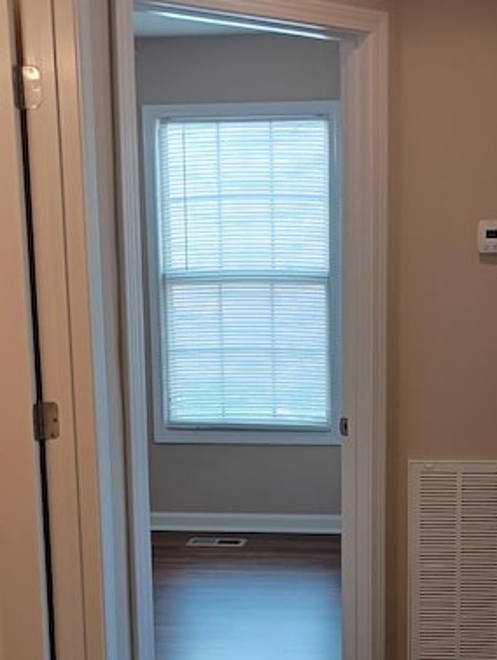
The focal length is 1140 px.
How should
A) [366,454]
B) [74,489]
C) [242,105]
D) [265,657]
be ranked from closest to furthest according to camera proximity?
[74,489]
[366,454]
[265,657]
[242,105]

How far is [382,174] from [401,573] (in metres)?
1.25

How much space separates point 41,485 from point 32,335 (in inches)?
13.9

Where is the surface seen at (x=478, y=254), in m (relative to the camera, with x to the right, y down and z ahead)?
(0.70, -0.23, 3.51)

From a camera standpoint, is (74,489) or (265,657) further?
(265,657)

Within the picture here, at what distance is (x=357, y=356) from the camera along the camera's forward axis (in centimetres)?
347

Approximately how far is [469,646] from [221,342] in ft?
9.82

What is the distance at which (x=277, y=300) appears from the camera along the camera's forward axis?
6193 millimetres

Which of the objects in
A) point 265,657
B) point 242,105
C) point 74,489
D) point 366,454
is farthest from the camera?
point 242,105

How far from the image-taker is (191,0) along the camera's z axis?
2974 millimetres

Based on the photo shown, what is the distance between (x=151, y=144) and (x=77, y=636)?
12.9 feet

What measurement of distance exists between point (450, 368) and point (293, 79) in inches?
116

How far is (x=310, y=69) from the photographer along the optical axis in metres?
6.09

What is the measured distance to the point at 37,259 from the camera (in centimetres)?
268

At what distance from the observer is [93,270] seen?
2688 mm

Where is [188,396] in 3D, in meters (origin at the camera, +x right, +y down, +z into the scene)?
(-0.33, 0.37, 6.35)

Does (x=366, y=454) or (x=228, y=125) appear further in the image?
(x=228, y=125)

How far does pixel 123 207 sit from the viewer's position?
286cm

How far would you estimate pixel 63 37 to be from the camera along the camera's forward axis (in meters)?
2.64

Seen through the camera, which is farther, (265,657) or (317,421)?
(317,421)

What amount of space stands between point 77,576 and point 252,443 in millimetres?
3568

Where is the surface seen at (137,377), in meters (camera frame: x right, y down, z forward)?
(-0.28, 0.12, 2.93)

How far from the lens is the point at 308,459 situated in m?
6.19
